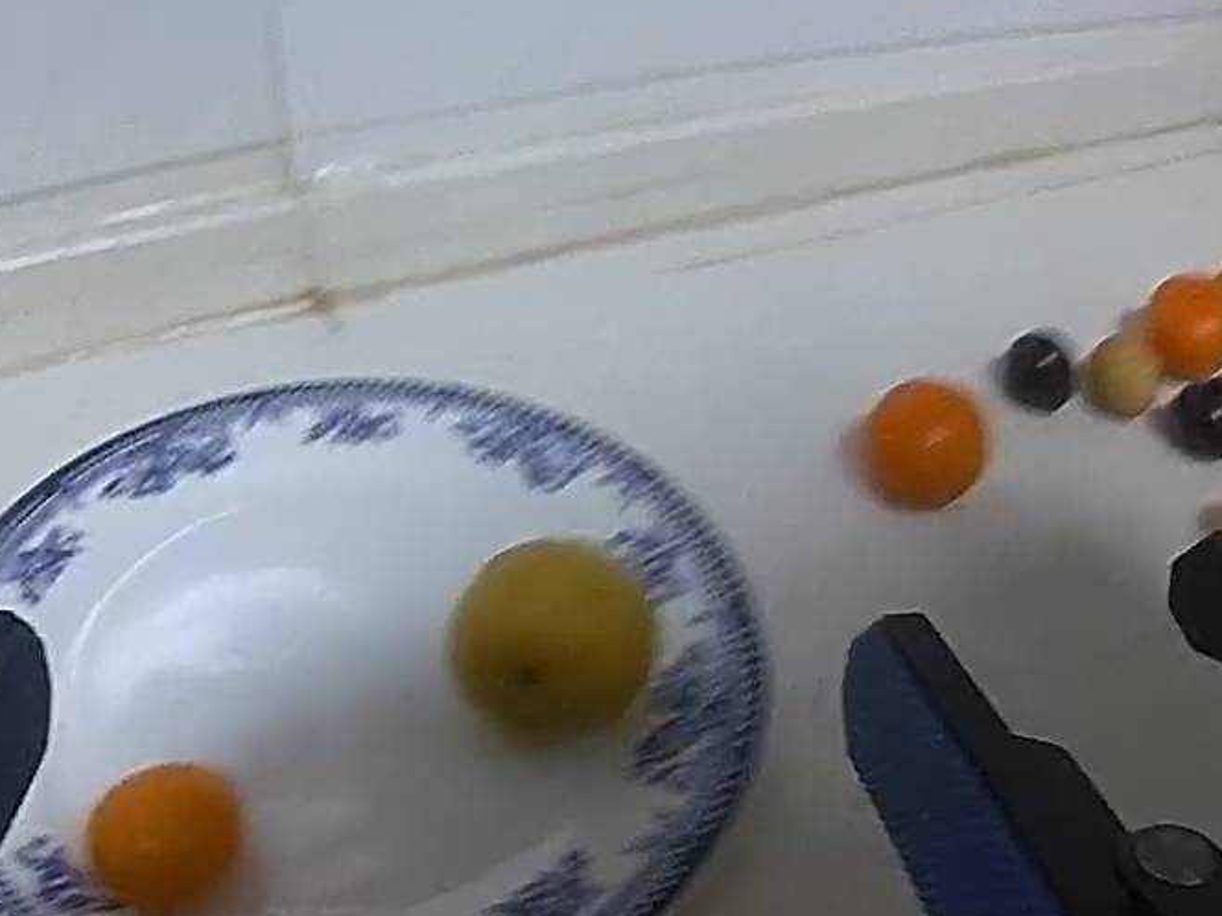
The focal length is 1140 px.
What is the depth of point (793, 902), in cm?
22.2
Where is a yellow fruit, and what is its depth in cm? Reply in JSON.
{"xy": [1119, 376], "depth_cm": 34.4}
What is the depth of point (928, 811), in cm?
8.8
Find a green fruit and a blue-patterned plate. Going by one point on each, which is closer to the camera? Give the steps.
Green fruit: at (555, 618), depth ≈ 24.5 cm
Blue-patterned plate: at (238, 585), depth ≈ 31.0 cm
Comparison: 24.5 < 31.0
Closer: green fruit
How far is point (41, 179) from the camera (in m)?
0.394
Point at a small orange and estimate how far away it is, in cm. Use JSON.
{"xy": [166, 835], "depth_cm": 21.8}
